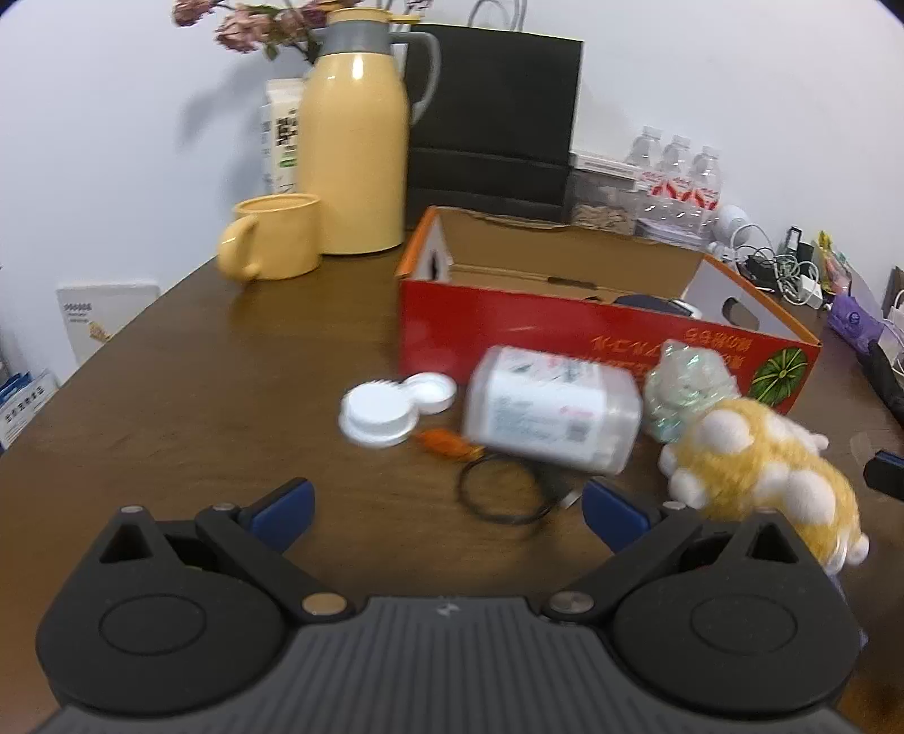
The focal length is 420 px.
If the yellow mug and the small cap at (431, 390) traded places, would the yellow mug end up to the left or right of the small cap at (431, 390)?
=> right
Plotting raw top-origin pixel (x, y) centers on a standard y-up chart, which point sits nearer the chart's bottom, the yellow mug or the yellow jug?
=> the yellow jug
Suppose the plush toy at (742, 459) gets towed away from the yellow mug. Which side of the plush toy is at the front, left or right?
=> right
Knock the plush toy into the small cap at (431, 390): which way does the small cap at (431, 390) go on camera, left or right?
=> left
